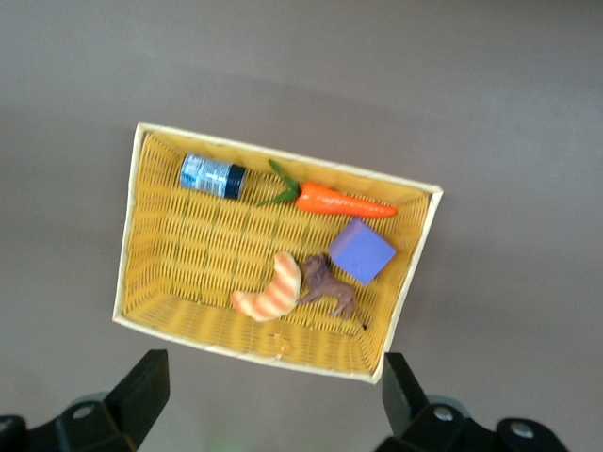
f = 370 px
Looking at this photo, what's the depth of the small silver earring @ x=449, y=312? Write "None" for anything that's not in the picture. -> None
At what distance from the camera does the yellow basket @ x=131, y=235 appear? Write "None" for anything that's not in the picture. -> The depth is 19 inches.
